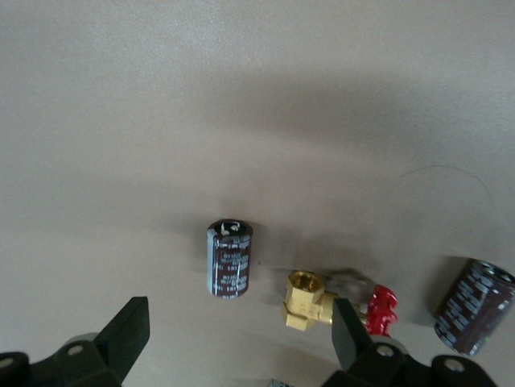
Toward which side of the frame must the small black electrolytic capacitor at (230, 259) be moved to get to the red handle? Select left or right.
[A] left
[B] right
[B]
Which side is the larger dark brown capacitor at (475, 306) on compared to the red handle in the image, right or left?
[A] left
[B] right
[B]
